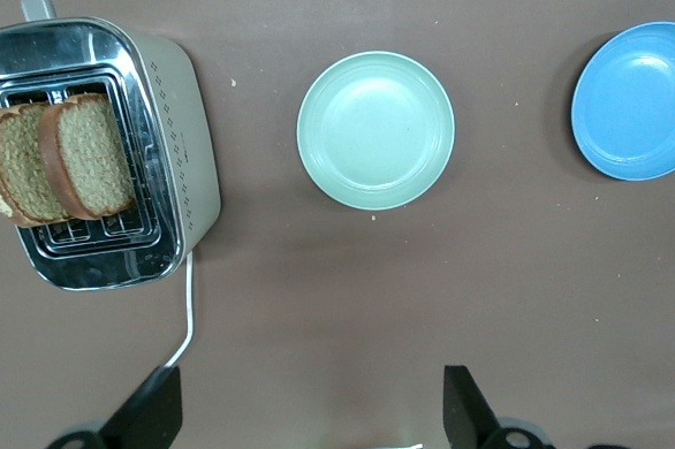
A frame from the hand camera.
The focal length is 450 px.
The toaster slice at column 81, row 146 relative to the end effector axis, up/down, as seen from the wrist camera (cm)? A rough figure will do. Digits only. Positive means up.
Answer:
9
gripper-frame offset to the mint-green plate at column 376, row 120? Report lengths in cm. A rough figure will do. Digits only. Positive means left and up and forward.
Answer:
(-5, 14, 42)
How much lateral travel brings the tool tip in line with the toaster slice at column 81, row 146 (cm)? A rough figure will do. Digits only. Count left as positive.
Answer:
21
